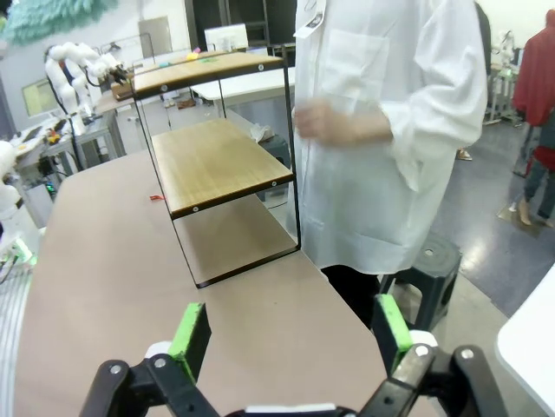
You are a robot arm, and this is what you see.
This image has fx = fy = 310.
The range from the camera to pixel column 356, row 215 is 64 cm.
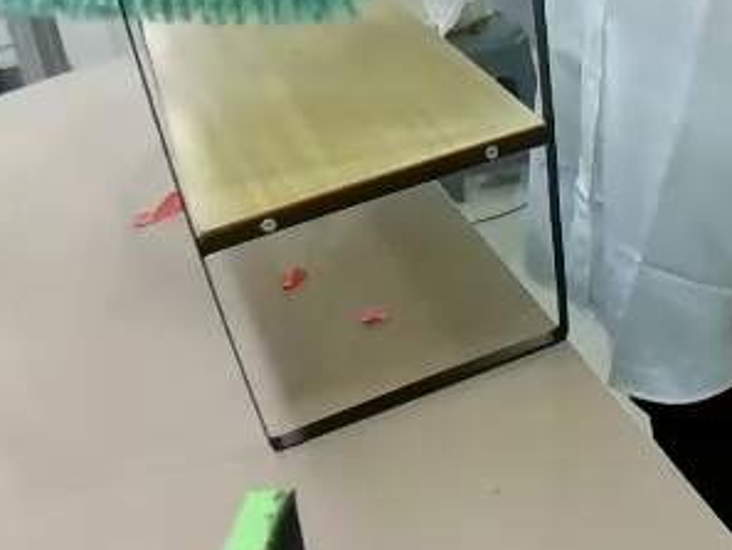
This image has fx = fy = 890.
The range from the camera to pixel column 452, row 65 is 56 cm.
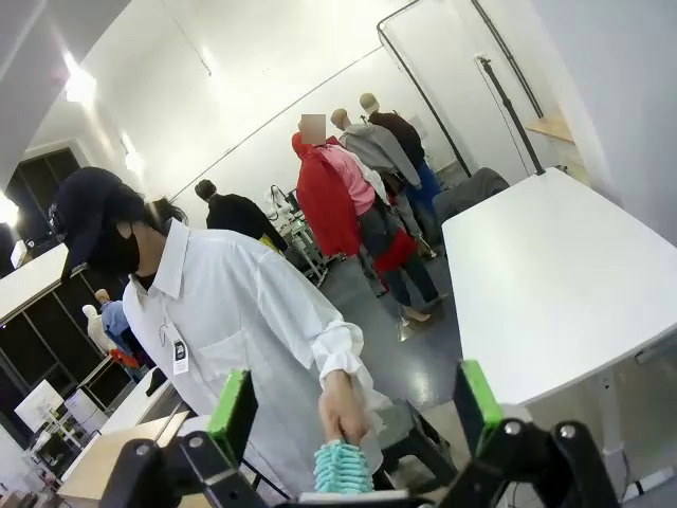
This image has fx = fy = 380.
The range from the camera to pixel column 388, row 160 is 314 cm.
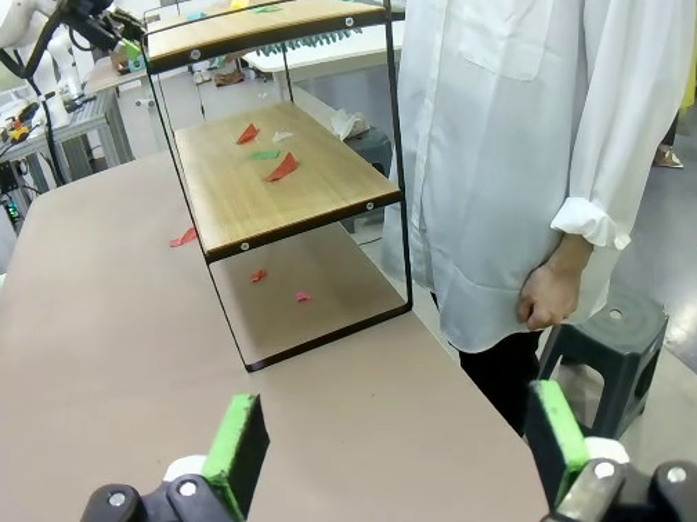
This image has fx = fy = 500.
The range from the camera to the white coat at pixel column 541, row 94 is 53 cm.
